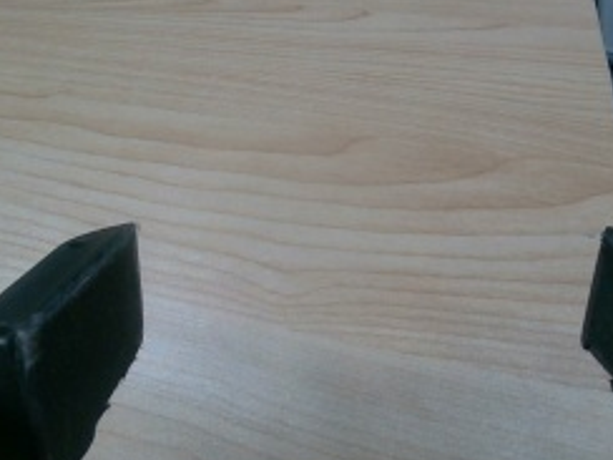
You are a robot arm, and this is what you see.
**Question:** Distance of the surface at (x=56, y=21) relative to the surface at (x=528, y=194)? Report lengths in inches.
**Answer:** 9.5 in

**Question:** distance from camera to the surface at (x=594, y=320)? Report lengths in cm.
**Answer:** 9.1 cm

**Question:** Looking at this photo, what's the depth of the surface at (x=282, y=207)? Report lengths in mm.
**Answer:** 182 mm

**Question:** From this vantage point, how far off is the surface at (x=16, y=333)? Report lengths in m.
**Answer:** 0.062 m

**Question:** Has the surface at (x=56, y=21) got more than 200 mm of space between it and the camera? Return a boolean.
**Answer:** true

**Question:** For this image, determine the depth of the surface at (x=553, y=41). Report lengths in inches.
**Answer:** 9.8 in

